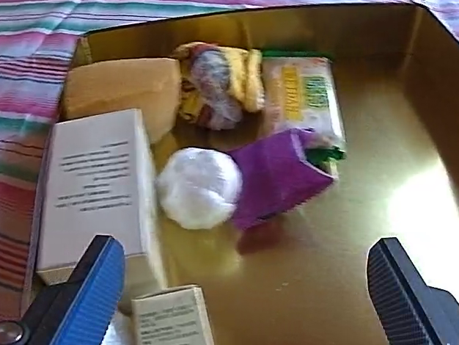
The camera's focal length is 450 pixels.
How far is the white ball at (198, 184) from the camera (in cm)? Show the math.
Actual size ~ 4.3 cm
Opposite edges: (198, 148), (198, 230)
Size in pixels = 230 - 148 = 82 px
Depth = focal length * actual size / size in pixels = 450 * 4.3 / 82 = 23.6 cm
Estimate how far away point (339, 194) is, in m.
0.273
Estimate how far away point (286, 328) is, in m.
0.211
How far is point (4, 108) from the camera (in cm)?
33.6
